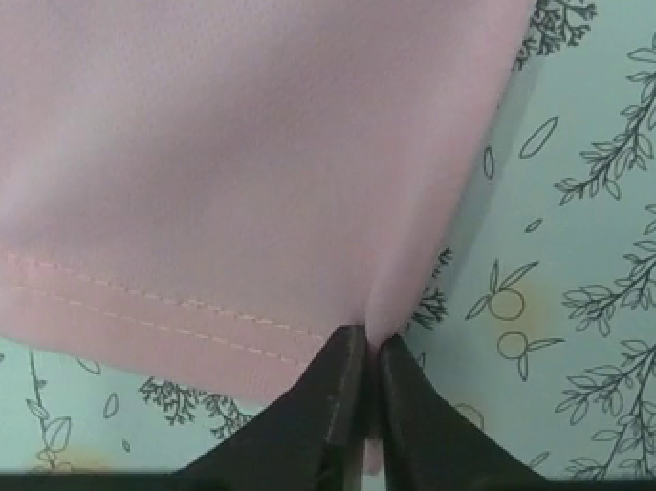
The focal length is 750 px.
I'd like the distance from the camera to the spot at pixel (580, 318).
~139 mm
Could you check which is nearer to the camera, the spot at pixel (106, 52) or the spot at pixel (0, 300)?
The spot at pixel (106, 52)
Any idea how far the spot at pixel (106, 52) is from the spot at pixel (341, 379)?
~75 mm
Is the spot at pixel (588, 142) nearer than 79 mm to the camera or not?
Nope
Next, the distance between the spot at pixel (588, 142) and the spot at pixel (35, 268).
~114 mm
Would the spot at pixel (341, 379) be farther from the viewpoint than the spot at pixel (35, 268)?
Nope
